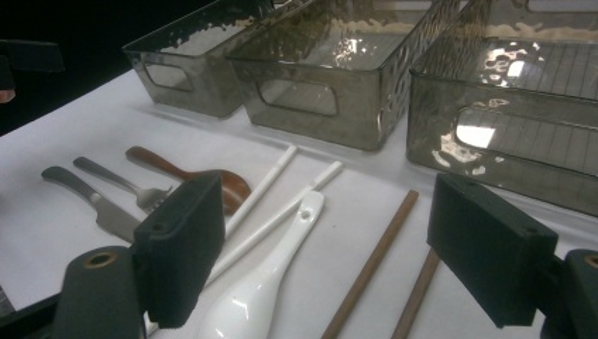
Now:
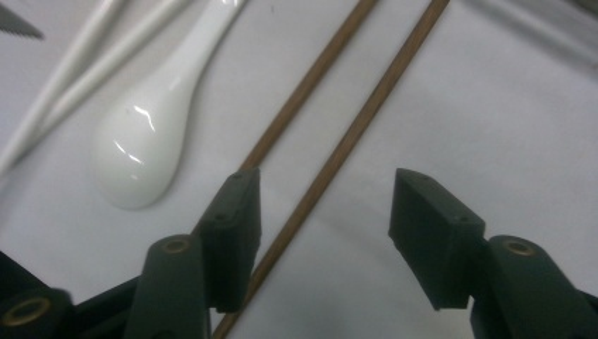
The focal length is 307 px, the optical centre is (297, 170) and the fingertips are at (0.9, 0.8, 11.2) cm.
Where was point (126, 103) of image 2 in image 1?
[229, 296]
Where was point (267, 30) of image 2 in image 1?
[331, 239]
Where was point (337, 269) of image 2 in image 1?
out of view
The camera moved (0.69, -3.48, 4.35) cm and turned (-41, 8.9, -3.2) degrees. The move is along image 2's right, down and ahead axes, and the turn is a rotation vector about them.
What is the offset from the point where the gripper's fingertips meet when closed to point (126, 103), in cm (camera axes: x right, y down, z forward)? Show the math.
Match in image 1: (229, 296)
Lens distortion: small
With the camera's turn undone = (229, 296) rotated by (41, -8.9, 3.2) degrees = (176, 61)
Shift in x = 176 - 126 = 50 px
Pixels from centre = 176 - 297 = -121 px
Depth = (focal length · move right - pixels from centre · move ahead) / shift = (307 · 0.69 - (-121) · 4.35) / 50 = (211.83 - (-526.35)) / 50 = 738.18 / 50 = 14.8 cm
Right of the camera = (x - centre x) · depth / focal length = (126 - 297) · 14.8 / 307 = -8.2 cm
Down from the camera = (y - centre y) · depth / focal length = (103 - 170) · 14.8 / 307 = -3.2 cm
Offset = (right, down, depth) - fingertips = (-8.2, -3.2, 14.8) - (0.9, 0.8, 11.2) = (-9.1, -4.0, 3.6) cm
Would the fingertips close on that exact spot? no
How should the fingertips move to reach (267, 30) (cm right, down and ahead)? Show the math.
Match in image 1: (331, 239)
Lens distortion: small
With the camera's turn undone = (331, 239) rotated by (41, -8.9, 3.2) degrees = (285, 5)
Shift in y = 5 - 30 = -25 px
Pixels from centre = 5 - 170 = -165 px
Depth = (focal length · move down - pixels from centre · move ahead) / shift = (307 · (-3.48) - (-165) · 4.35) / (-25) = (-1068.36 - (-717.75)) / (-25) = -350.61 / (-25) = 14.0 cm
Right of the camera = (x - centre x) · depth / focal length = (267 - 297) · 14.0 / 307 = -1.4 cm
Down from the camera = (y - centre y) · depth / focal length = (30 - 170) · 14.0 / 307 = -6.4 cm
Offset = (right, down, depth) - fingertips = (-1.4, -6.4, 14.0) - (0.9, 0.8, 11.2) = (-2.3, -7.2, 2.8) cm
Would the fingertips close on that exact spot? no
